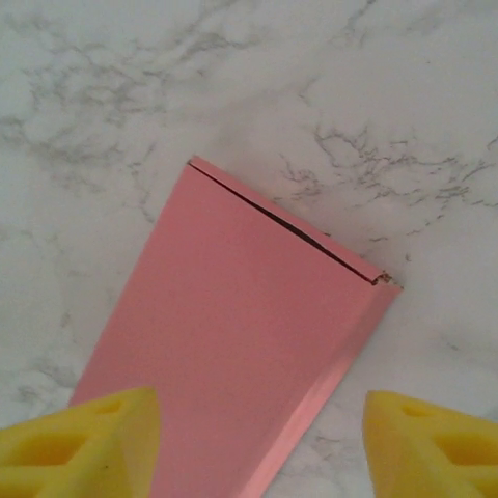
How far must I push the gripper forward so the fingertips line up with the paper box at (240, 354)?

~10.2 cm

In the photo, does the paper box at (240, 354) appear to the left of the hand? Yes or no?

yes

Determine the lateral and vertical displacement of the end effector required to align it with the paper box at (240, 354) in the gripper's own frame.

left by 1.2 cm, down by 6.5 cm

